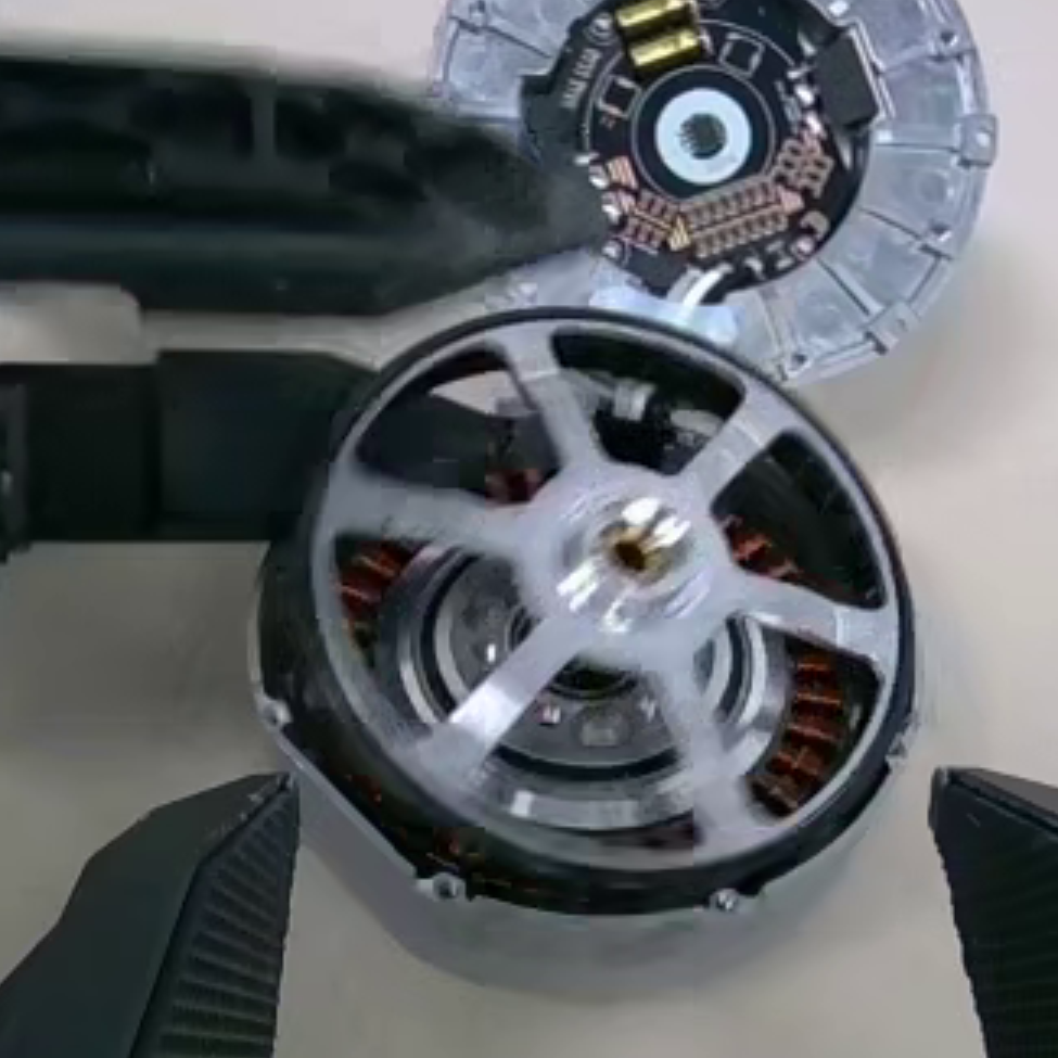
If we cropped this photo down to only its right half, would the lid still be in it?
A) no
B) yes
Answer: B
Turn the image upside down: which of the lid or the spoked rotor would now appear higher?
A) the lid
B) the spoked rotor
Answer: B
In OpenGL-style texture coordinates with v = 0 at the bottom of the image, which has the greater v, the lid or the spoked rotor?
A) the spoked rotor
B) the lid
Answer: B
